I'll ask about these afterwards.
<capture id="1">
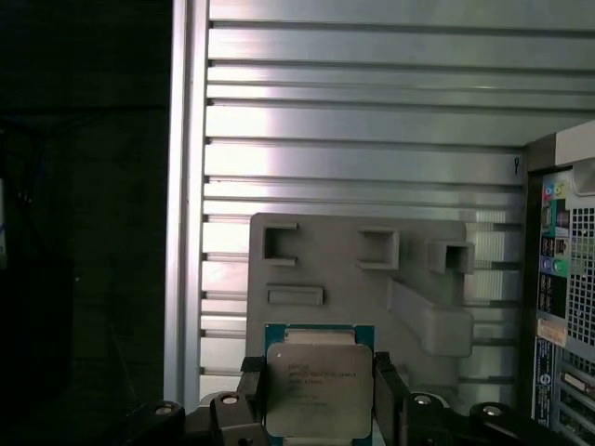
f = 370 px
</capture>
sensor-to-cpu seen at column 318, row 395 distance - 148 mm
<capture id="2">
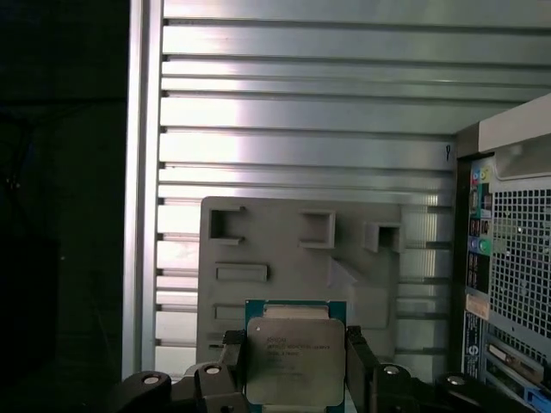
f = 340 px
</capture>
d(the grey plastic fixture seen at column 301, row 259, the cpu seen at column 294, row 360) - 227 mm
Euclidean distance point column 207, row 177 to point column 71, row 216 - 1080 mm
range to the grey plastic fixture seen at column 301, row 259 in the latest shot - 373 mm
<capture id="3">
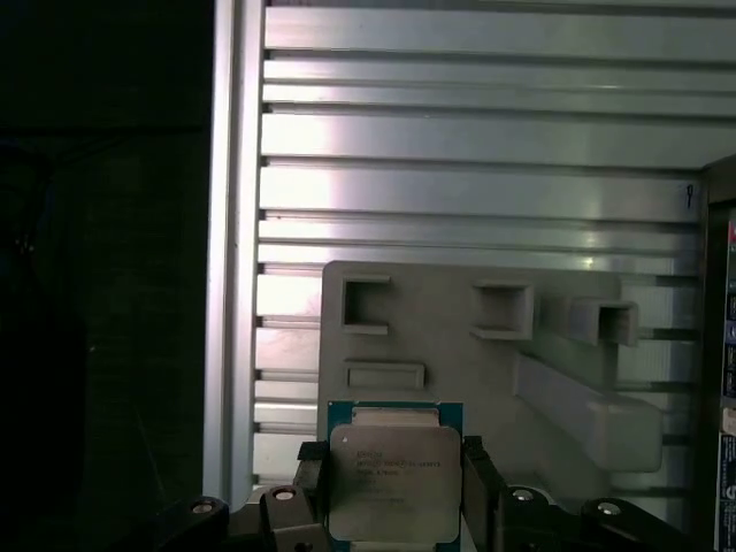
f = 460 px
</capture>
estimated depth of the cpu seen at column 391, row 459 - 148 mm
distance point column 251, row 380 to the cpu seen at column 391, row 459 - 218 mm
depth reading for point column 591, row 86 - 335 mm
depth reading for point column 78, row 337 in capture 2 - 1237 mm
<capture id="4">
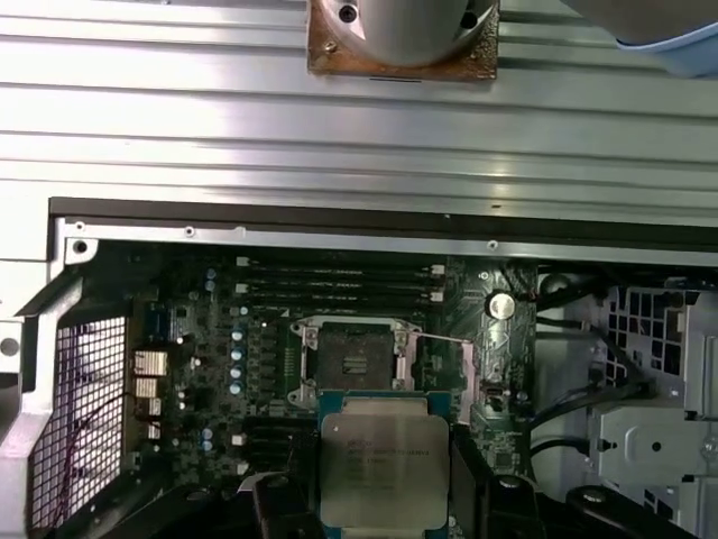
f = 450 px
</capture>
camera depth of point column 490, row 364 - 352 mm
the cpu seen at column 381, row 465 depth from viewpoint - 148 mm
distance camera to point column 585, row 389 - 366 mm
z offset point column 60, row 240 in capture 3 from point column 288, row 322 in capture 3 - 850 mm
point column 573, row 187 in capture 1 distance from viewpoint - 317 mm
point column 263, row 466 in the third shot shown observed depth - 343 mm
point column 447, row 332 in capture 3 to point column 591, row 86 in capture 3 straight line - 211 mm
